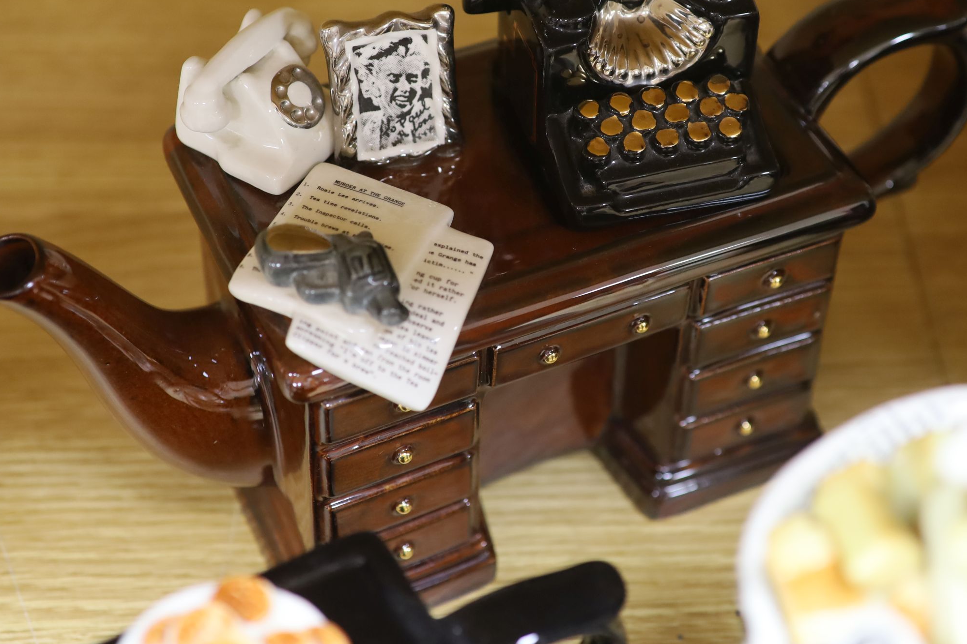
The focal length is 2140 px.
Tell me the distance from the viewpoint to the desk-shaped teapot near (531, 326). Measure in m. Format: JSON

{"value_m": 0.479}

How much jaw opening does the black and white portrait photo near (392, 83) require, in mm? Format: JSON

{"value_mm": 29}

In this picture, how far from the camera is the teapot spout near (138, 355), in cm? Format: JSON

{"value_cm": 47.5}

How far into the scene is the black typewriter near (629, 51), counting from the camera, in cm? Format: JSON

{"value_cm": 49.1}

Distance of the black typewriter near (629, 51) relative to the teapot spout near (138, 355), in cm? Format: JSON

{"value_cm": 13.0}

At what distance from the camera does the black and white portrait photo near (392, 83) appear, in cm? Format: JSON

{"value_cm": 49.0}

